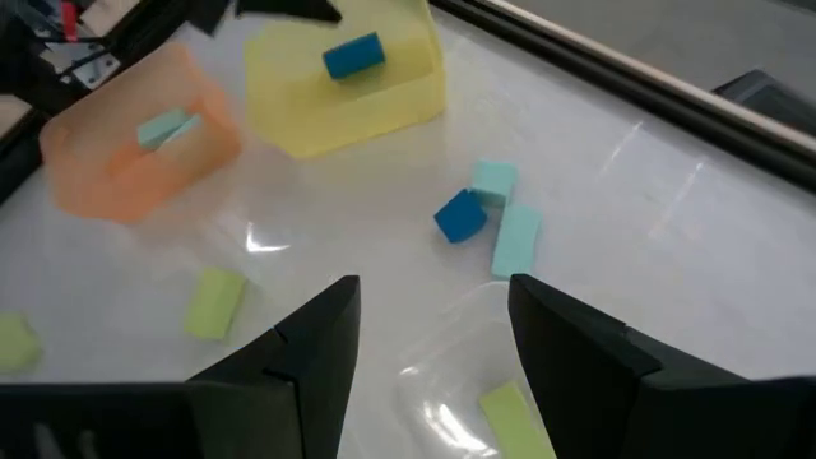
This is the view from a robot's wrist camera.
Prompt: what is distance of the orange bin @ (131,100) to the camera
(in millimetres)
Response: ~467 mm

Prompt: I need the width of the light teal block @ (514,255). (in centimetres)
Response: ~2.9 cm

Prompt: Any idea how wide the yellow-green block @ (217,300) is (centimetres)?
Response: ~3.7 cm

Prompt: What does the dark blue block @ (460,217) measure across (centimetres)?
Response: ~3.7 cm

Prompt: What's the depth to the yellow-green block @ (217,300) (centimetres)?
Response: ~37.2 cm

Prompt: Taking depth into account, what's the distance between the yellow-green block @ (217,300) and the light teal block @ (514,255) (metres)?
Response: ~0.263 m

